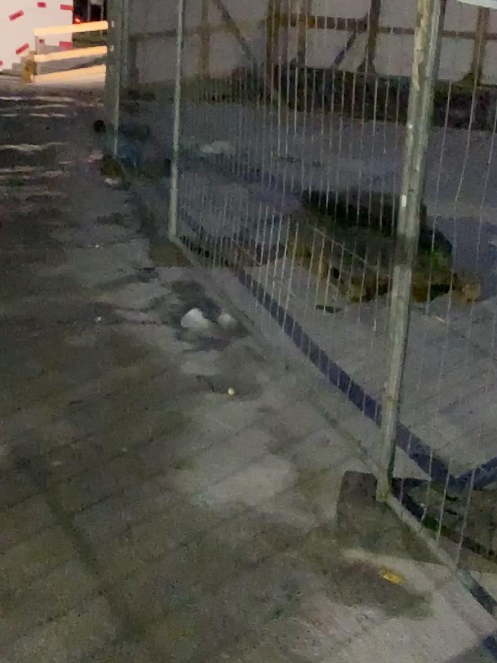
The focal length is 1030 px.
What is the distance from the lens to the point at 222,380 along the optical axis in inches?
168

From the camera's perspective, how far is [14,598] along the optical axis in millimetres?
2669

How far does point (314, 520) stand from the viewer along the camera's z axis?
10.4 feet

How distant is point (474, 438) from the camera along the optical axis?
151 inches

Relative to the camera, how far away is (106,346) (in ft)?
14.9

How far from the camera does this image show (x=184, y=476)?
3.40m

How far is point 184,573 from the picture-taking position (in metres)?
2.84

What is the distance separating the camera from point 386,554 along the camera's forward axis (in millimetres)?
2993

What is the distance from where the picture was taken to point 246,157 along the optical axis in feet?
15.6
